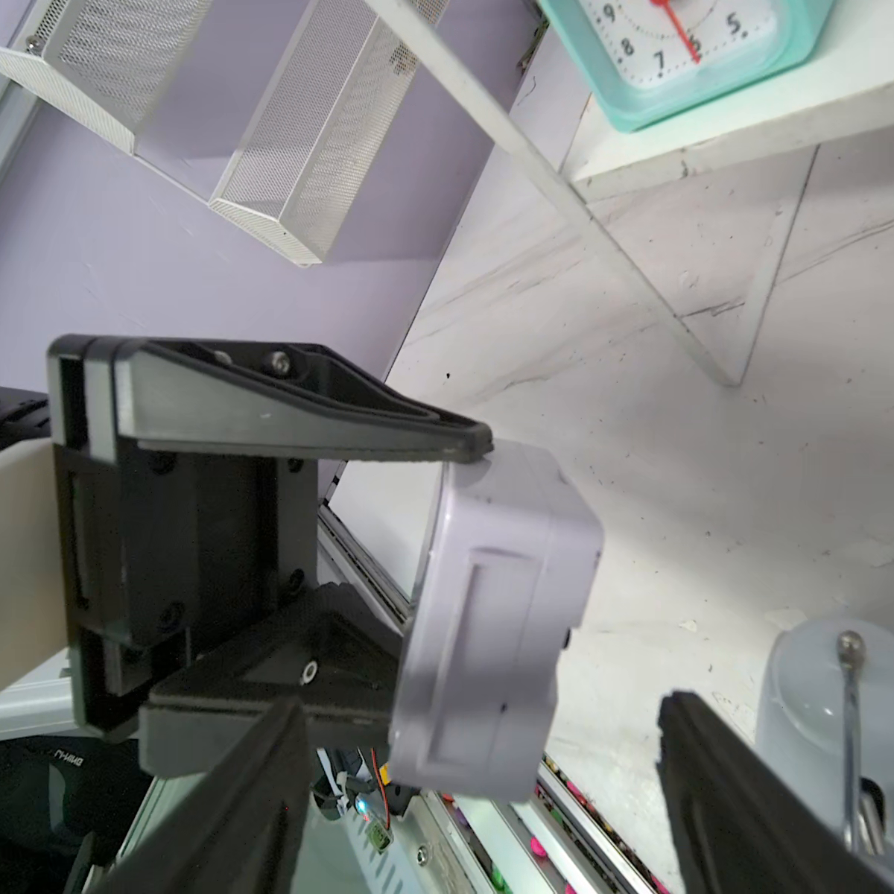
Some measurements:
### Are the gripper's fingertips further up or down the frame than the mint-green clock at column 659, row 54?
The gripper's fingertips are further down in the frame.

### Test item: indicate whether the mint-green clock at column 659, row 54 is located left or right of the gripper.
From what I can see, right.

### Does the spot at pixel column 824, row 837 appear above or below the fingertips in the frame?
The spot at pixel column 824, row 837 appears below the fingertips in the frame.

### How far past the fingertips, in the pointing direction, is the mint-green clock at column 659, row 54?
About 11.5 centimeters along the axis.

